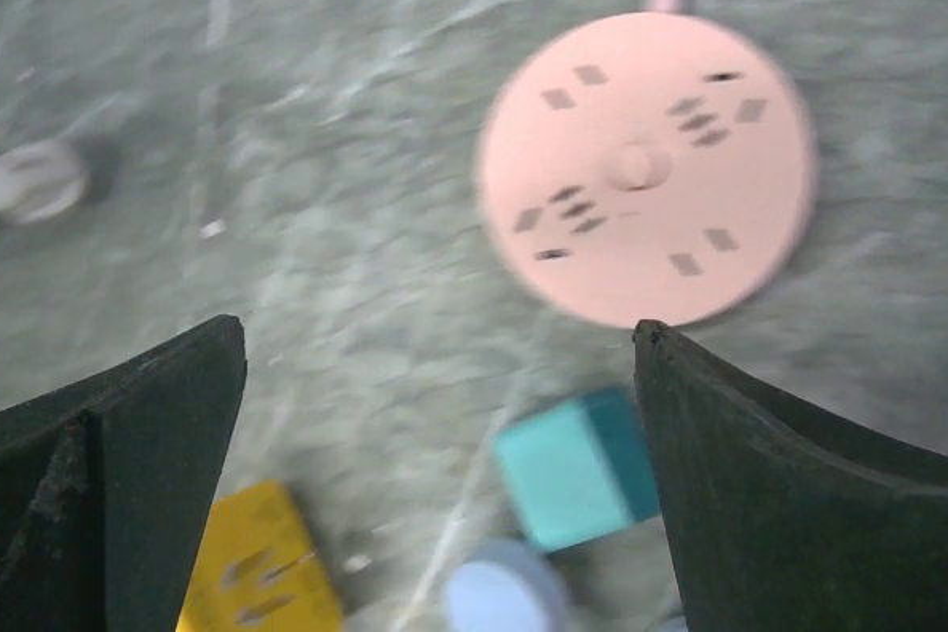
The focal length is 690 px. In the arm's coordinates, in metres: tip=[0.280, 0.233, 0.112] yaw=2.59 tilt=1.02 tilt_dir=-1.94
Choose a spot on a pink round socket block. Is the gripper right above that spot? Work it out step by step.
Pink round socket block: pixel (650, 141)
Going straight down, the gripper lands at: (531, 332)
Offset right in the picture ≈ 0.044 m
Offset up in the picture ≈ 0.059 m
Picture right, in the arm's axes = (cos(yaw), sin(yaw)) = (cos(2.59), sin(2.59)) = (-0.852, 0.524)
Picture up, in the arm's axes = (-sin(yaw), cos(yaw)) = (-0.524, -0.852)
Move = offset right * picture right + offset up * picture up = 0.044 * (-0.852, 0.524) + 0.059 * (-0.524, -0.852) = (-0.068, -0.027) m
Target = tip + move = (0.280, 0.233) + (-0.068, -0.027) = (0.212, 0.206) m
Distance to move = sqrt((-0.068)^2 + (-0.027)^2) = 0.073 m
Lined up (within 0.02 m)? 0.073 >= 0.02, so no
